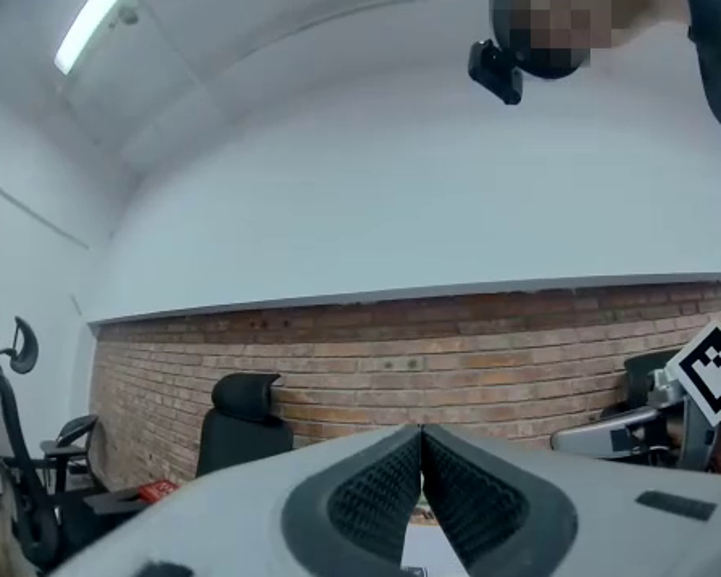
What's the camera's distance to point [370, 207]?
966 millimeters
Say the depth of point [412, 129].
1107 millimeters
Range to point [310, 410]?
873 millimeters
